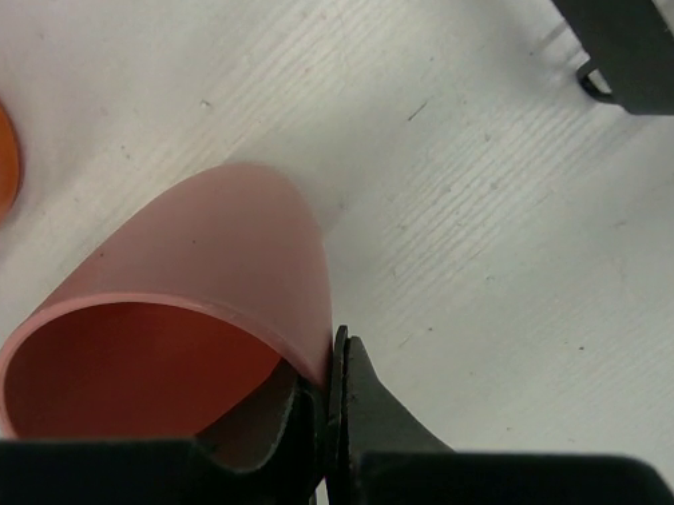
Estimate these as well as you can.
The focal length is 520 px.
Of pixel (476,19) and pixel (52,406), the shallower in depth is pixel (52,406).
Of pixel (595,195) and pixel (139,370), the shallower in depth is pixel (139,370).
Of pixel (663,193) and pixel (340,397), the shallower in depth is pixel (340,397).
